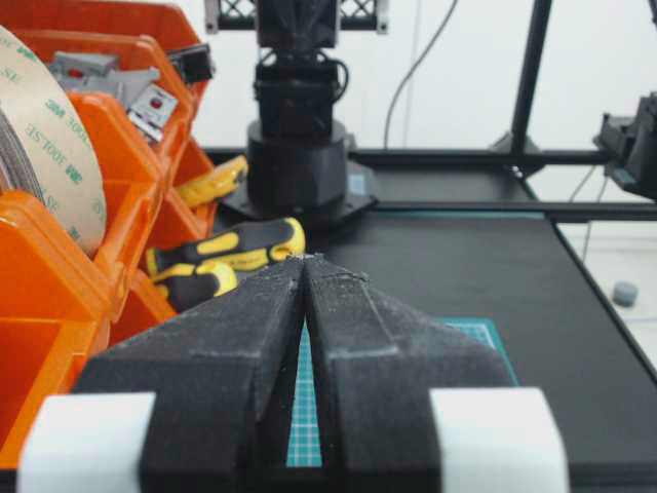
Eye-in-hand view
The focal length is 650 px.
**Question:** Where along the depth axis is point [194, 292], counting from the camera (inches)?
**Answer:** 19.3

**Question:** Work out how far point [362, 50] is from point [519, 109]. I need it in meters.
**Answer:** 0.861

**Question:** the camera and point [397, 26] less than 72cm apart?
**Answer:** No.

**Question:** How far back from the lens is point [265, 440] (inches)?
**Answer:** 2.9

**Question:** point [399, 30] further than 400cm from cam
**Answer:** No.

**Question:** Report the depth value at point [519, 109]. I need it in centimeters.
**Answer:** 91.5

